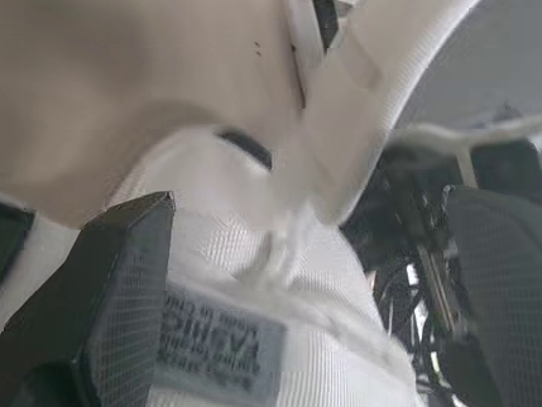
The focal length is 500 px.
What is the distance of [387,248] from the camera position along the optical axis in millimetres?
213

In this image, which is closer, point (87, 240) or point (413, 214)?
point (87, 240)

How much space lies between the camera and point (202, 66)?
231 mm

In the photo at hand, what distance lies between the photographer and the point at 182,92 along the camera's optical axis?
0.676 ft

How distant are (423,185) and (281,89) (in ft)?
0.525

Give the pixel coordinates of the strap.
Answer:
(393, 77)

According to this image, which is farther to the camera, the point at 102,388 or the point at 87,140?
the point at 87,140

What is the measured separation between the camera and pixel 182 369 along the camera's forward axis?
0.096m

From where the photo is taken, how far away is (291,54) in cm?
37.9

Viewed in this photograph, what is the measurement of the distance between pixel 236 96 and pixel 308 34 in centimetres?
14.4

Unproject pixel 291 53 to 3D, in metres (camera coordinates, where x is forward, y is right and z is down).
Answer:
(0.380, 0.016, -0.115)

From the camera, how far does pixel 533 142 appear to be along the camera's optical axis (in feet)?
0.573

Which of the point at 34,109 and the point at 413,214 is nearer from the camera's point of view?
the point at 34,109

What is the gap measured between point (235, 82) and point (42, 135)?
152mm

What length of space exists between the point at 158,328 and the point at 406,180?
14.2 centimetres

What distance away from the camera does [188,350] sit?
0.099 m

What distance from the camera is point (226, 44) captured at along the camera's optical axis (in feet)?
0.871

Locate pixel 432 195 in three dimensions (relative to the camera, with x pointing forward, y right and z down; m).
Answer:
(0.206, 0.067, -0.004)
